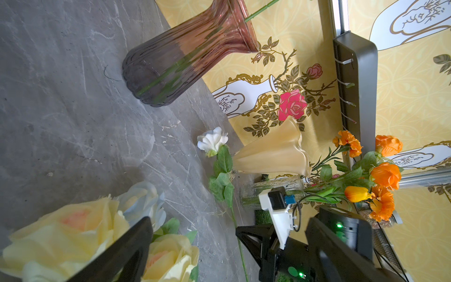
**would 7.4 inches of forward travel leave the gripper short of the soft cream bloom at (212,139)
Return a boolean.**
True

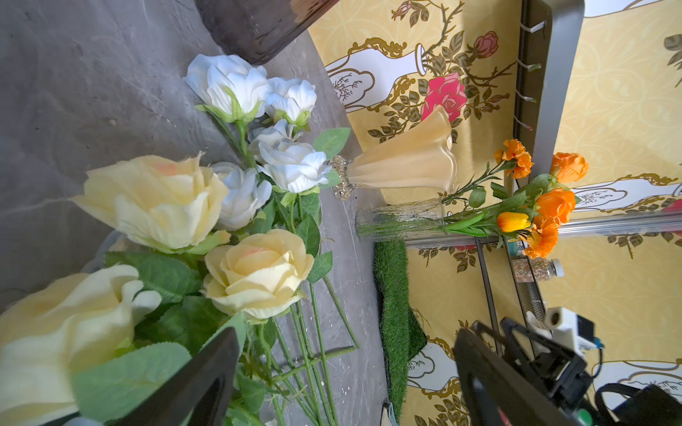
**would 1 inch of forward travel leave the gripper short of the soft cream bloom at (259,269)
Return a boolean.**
True

